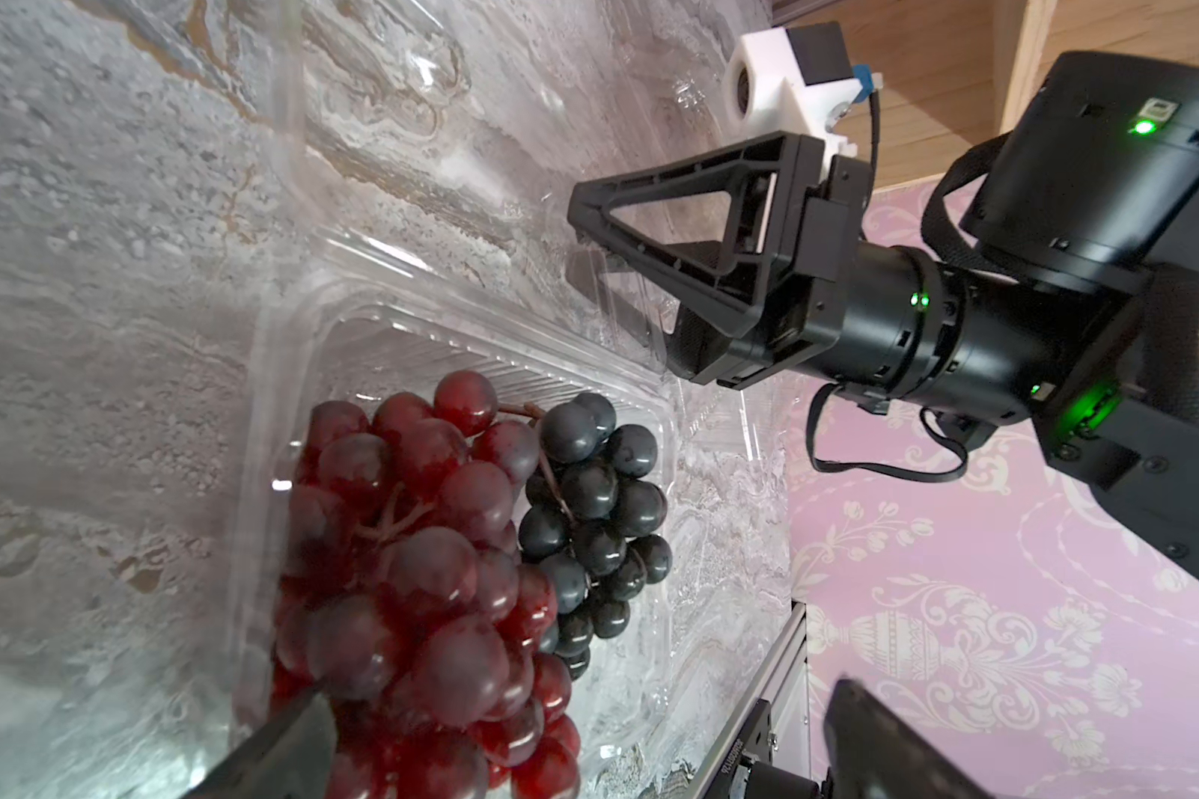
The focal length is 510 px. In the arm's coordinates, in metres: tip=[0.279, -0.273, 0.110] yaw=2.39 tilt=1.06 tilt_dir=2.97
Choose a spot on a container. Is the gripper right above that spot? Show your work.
Container: at (365, 331)
Where the gripper would land: (311, 612)
Gap right in the picture ≈ 0.016 m
Gap up in the picture ≈ 0.081 m
Picture right, in the arm's axes = (cos(yaw), sin(yaw)) = (cos(2.39), sin(2.39)) = (-0.731, 0.683)
Picture up, in the arm's axes = (-sin(yaw), cos(yaw)) = (-0.683, -0.731)
Move = gap right × picture right + gap up × picture up = 0.016 × (-0.731, 0.683) + 0.081 × (-0.683, -0.731) = (-0.067, -0.048) m
Goal = tip + move = (0.279, -0.273) + (-0.067, -0.048) = (0.212, -0.321) m
Distance to move = √((-0.067)² + (-0.048)²) = 0.082 m
Lined up (within 0.02 m)? 0.082 ≥ 0.02, so no
